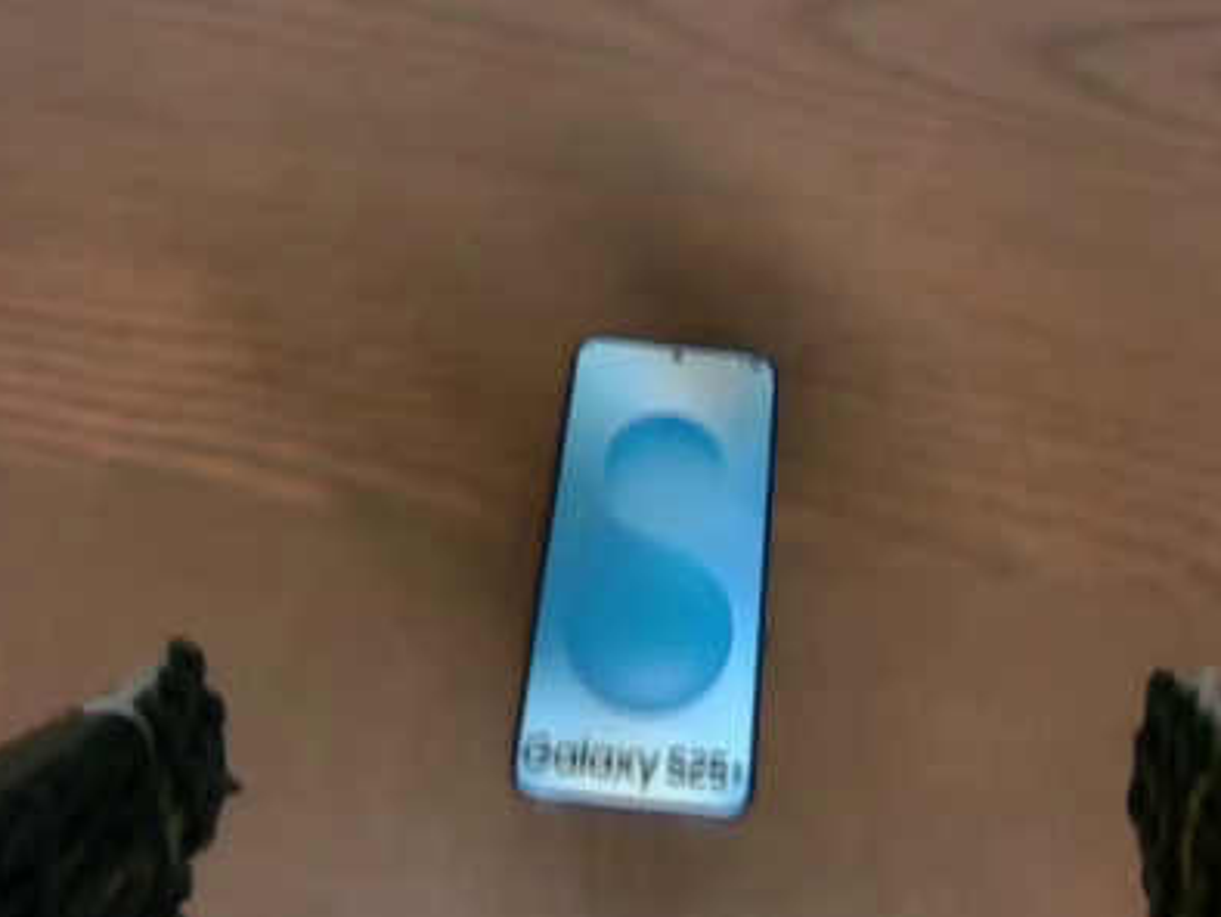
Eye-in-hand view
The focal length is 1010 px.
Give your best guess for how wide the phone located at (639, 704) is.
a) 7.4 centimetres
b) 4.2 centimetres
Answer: a) 7.4 centimetres
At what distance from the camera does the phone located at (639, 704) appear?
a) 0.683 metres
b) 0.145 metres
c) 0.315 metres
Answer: c) 0.315 metres
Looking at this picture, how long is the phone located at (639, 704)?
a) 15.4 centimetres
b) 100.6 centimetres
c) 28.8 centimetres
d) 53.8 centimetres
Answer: a) 15.4 centimetres
